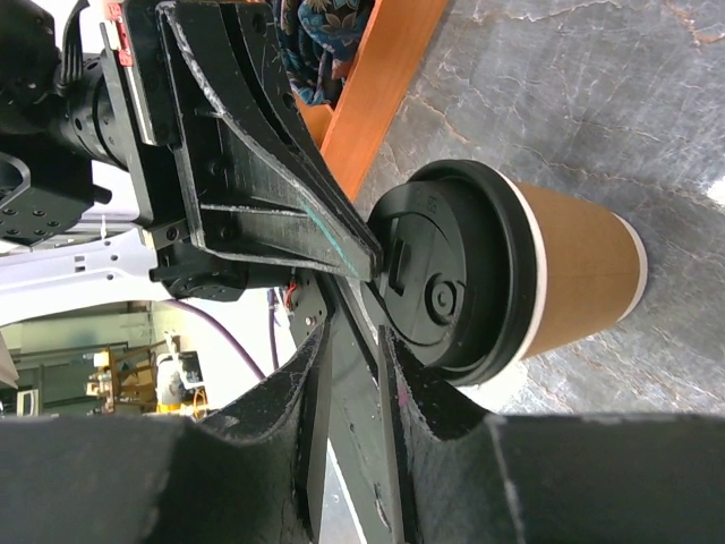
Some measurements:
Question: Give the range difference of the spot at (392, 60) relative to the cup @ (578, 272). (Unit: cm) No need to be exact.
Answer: 16 cm.

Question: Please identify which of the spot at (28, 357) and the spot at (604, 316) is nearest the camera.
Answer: The spot at (604, 316).

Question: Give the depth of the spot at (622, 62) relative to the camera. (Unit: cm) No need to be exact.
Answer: 21 cm.

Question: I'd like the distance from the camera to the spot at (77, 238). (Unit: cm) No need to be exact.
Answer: 68 cm.

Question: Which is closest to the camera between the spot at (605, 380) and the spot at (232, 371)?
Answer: The spot at (605, 380).

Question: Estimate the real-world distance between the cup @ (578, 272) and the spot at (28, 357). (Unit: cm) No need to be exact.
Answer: 624 cm.

